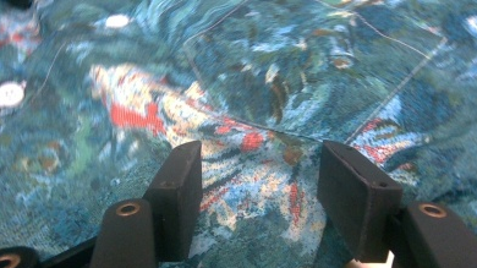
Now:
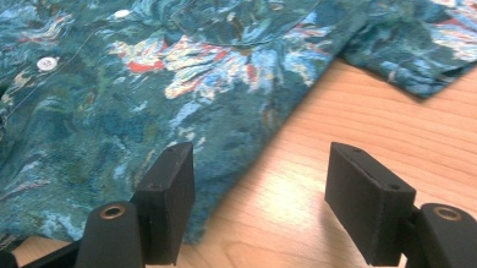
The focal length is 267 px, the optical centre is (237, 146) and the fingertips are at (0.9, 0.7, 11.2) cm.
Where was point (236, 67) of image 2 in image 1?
[275, 185]
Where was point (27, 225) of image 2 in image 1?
out of view
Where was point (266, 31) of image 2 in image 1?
[320, 113]
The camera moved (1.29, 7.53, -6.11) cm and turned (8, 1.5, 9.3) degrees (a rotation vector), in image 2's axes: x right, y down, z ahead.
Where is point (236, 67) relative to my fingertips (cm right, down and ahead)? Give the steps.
Match in image 1: (275, 185)
Lens distortion: small
With the camera's turn undone = (275, 185) rotated by (-8, -1.5, -9.3) degrees = (278, 217)
Shift in y = 217 − 67 = 150 px
Pixels from centre = 217 − 146 = 71 px
Depth = (focal length × move down − pixels from centre × move ahead) / shift = (267 × 7.53 − 71 × (-6.11)) / 150 = (2010.51 − (-433.81)) / 150 = 2444.32 / 150 = 16.3 cm
Right of the camera = (x − centre x) × depth / focal length = (236 − 237) × 16.3 / 267 = -0.1 cm
Down from the camera = (y − centre y) × depth / focal length = (67 − 146) × 16.3 / 267 = -4.8 cm
From the fingertips = (right, down, depth) − fingertips = (-0.1, -4.8, 16.3) − (0.9, 0.7, 11.2) = (-1.0, -5.5, 5.1) cm
Between the fingers? no
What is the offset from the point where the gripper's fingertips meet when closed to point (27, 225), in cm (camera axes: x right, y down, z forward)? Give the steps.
Match in image 1: out of view, so can't triangulate
Estimated depth ≈ 13.1 cm
Right of the camera = (x − centre x) × depth / focal length = (27 − 237) × 13.1 / 267 = -10.3 cm
Down from the camera = (y − centre y) × depth / focal length = (225 − 146) × 13.1 / 267 = 3.9 cm
From the fingertips = (right, down, depth) − fingertips = (-10.3, 3.9, 13.1) − (0.9, 0.7, 11.2) = (-11.2, 3.2, 1.9) cm
Between the fingers? no
